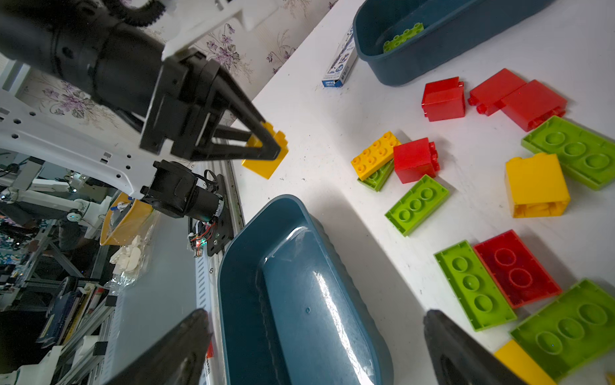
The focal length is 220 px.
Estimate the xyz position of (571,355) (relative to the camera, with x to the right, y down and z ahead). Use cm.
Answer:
(17.6, 10.2, 14.2)

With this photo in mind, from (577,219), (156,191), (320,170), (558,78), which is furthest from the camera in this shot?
(156,191)

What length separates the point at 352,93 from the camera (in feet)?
1.312

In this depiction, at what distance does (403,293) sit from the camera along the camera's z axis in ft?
0.747

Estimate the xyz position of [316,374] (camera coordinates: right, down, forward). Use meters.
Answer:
(0.011, 0.190, 0.248)

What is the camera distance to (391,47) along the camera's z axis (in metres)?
0.366

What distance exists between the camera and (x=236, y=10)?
154 mm

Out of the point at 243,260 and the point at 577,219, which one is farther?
the point at 243,260

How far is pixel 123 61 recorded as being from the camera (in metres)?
0.157

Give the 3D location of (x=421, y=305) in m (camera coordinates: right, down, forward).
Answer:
(0.112, 0.103, 0.214)

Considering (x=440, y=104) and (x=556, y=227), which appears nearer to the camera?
(x=556, y=227)

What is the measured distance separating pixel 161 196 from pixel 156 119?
0.961 feet

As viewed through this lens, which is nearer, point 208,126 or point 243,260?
point 208,126

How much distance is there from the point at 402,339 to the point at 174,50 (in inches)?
11.50

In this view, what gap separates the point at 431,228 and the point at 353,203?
10.3 centimetres

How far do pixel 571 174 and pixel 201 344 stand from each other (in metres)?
0.287

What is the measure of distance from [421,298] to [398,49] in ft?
0.902

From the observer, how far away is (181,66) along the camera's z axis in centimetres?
15.0

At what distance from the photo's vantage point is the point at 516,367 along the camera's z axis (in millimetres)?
142

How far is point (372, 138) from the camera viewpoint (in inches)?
13.09

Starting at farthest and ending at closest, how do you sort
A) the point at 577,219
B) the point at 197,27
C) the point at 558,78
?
the point at 558,78 > the point at 577,219 > the point at 197,27

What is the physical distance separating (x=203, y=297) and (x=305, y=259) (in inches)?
9.54

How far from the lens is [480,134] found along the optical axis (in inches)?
9.51
